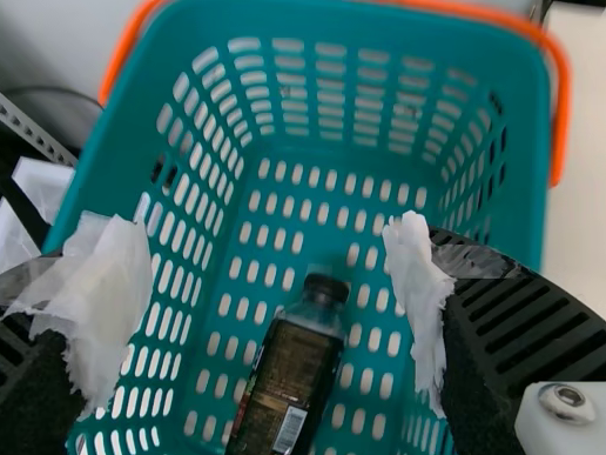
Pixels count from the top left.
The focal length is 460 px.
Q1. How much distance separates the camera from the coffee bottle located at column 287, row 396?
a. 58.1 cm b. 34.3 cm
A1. b.

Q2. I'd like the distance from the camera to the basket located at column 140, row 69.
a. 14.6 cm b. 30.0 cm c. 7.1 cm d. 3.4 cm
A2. b.

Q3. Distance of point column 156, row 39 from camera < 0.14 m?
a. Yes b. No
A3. b.

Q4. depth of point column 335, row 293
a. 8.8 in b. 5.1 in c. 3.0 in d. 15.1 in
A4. d.

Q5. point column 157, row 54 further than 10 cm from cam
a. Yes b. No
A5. a.

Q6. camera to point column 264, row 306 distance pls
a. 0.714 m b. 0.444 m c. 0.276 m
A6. b.

